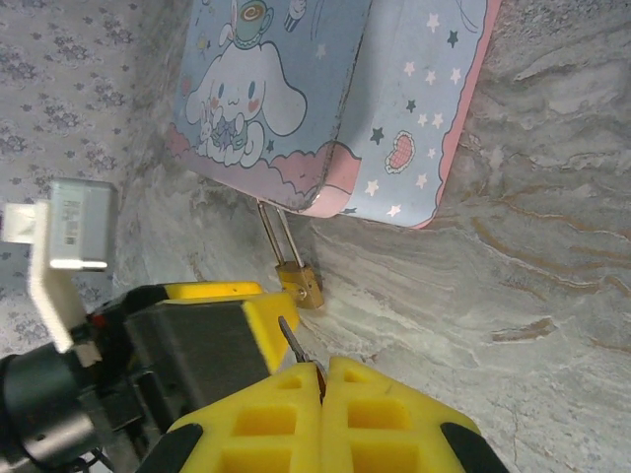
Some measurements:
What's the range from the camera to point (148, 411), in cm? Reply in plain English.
From the viewpoint of this photo, point (148, 411) is 15.3 cm away.
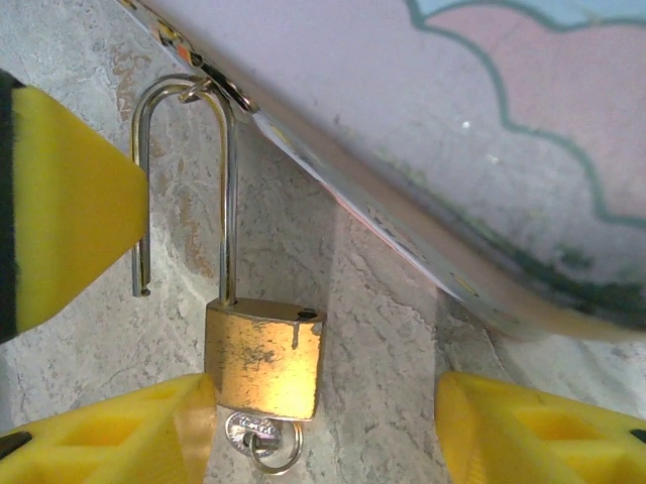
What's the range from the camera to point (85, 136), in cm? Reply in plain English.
From the viewpoint of this photo, point (85, 136) is 6.3 cm away.
